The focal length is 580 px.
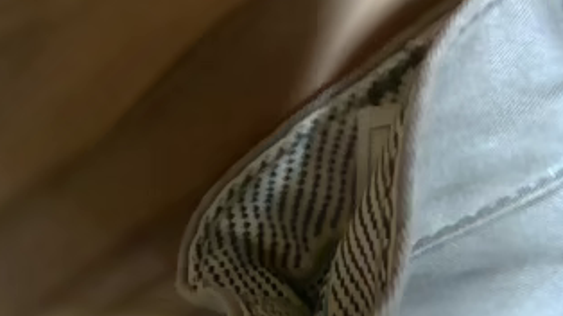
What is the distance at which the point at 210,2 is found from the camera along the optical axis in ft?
0.259

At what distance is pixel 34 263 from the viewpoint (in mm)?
93

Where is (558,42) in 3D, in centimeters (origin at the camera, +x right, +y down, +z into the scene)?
(4.2, -1.8, 8.6)

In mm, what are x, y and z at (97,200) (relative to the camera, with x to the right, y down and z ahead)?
(-28, 6, 90)

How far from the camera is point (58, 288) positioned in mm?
96

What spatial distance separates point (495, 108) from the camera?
0.089 m

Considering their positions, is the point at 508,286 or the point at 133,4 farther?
the point at 508,286

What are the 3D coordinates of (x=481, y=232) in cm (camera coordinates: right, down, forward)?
(3.4, 1.3, 9.7)

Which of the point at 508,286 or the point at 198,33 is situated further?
the point at 508,286

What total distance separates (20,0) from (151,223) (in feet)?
0.121

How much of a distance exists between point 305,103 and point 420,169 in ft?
0.070

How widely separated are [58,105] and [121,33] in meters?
0.014

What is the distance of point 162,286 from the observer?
0.320 feet

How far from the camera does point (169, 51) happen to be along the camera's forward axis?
81 mm

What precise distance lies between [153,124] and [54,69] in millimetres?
15

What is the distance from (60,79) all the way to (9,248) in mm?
29

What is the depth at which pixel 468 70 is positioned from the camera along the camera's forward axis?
86 mm

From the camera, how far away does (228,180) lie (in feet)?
0.295

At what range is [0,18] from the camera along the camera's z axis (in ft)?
0.254

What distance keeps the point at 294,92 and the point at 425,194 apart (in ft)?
0.090

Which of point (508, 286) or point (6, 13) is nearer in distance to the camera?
point (6, 13)
